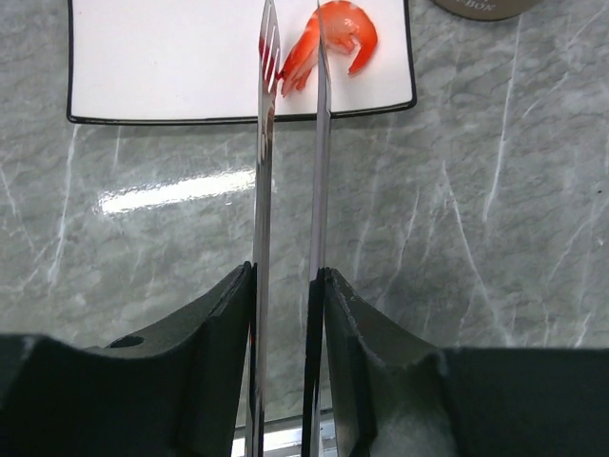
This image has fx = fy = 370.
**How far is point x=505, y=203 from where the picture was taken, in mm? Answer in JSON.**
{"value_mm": 255}

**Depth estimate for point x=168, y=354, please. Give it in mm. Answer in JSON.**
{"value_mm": 63}

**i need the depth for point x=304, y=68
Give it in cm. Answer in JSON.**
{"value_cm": 23.1}

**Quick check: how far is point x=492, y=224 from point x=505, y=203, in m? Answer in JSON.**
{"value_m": 0.017}

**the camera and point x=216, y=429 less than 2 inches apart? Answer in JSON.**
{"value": false}

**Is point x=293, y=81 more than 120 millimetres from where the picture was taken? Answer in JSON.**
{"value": true}

